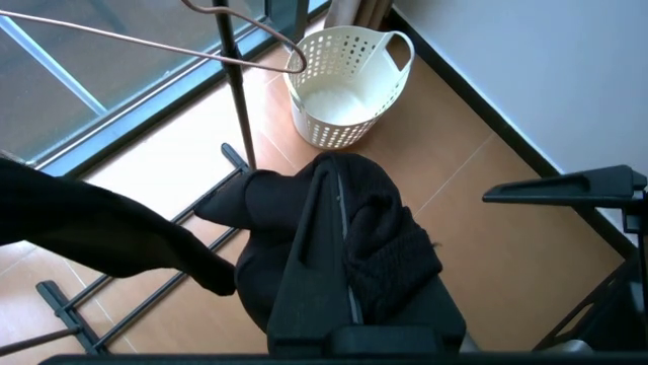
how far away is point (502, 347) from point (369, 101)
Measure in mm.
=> 1092 millimetres
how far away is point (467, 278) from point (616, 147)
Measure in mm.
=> 711 millimetres
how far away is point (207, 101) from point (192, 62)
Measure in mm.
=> 155 millimetres
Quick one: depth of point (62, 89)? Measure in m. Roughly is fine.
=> 0.96 metres
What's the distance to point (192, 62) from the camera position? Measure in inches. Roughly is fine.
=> 50 inches
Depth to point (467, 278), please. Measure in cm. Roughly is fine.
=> 130 centimetres
